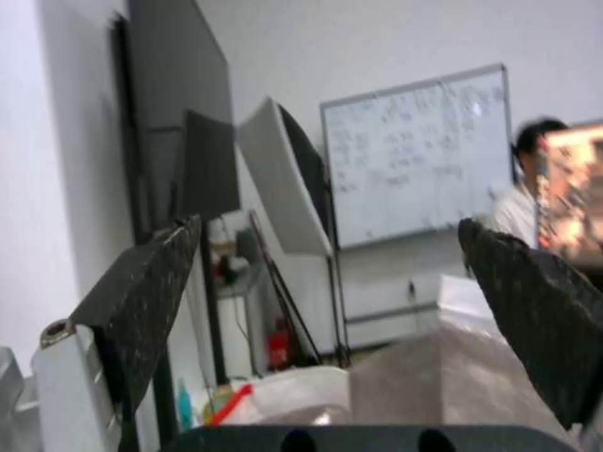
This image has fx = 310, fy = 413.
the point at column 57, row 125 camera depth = 26.5 inches.
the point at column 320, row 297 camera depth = 112.4 inches.
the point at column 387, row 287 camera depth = 111.9 inches.
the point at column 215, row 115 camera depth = 46.8 inches.
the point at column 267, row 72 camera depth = 106.6 inches.
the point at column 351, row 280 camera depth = 111.3 inches.
